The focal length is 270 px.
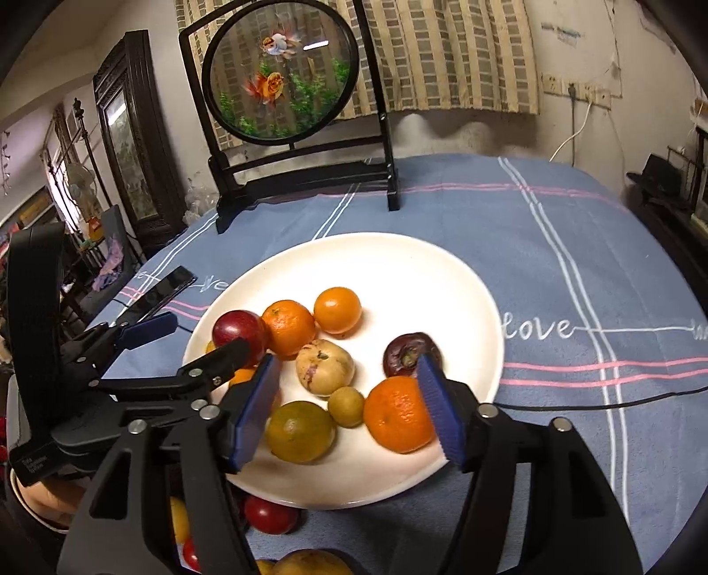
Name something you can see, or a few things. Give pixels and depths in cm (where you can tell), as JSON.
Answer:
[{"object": "small yellow fruit", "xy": [346, 406], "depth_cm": 15.0}, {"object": "dark purple fruit", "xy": [412, 354]}, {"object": "orange mandarin", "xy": [401, 414], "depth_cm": 12.7}, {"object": "greenish citrus", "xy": [301, 431], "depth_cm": 13.2}, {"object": "pale blotchy fruit", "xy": [325, 367], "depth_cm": 16.7}, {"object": "black cable", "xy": [610, 407]}]

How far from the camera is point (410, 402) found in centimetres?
12.9

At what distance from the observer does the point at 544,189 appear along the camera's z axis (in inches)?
13.27

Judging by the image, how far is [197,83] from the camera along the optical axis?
35.7 centimetres

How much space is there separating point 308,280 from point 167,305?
0.223 meters

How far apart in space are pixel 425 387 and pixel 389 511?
0.282 ft

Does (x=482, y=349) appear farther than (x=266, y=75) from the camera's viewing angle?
No

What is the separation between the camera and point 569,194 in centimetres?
31.3

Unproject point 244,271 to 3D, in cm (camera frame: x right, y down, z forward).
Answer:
(-14.0, -2.3, 34.2)

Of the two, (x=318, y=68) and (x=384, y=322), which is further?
(x=318, y=68)

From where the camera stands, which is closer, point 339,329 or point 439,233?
point 339,329

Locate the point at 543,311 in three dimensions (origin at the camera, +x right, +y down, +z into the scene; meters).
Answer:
(0.166, 0.020, 0.191)

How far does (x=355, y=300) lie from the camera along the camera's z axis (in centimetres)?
21.1

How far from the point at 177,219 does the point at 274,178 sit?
1232 mm

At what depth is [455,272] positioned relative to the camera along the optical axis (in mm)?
218

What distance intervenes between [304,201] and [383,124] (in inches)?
8.00

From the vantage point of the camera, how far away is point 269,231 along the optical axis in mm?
405

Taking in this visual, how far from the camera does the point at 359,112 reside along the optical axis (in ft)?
2.628
